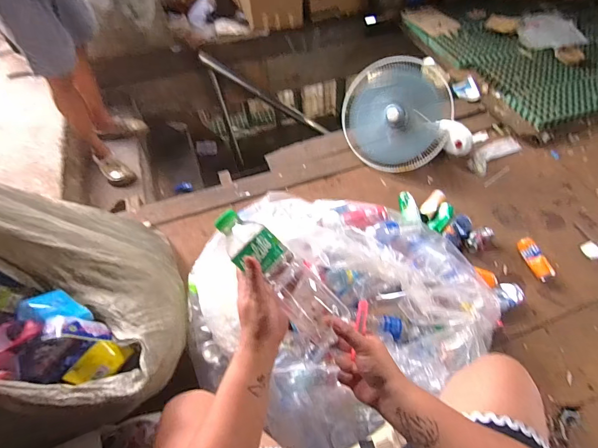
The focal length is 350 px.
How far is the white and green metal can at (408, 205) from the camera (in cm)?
131.7
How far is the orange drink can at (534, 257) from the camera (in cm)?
122.0
